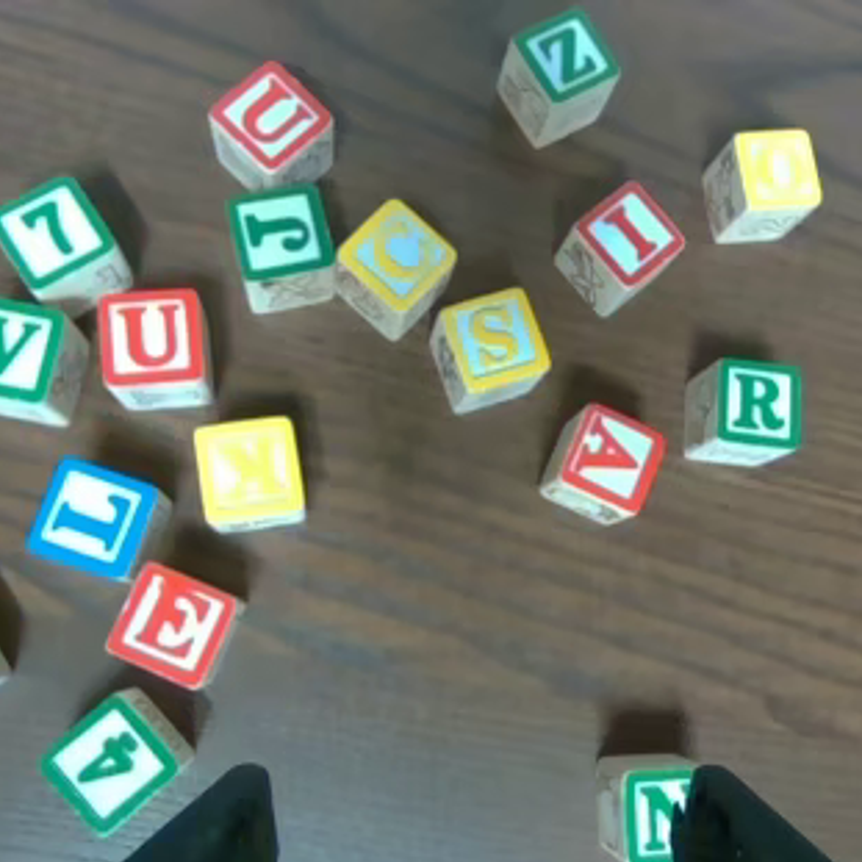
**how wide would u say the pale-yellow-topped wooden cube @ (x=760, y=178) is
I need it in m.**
0.04

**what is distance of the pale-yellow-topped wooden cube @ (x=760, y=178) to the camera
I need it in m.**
0.32

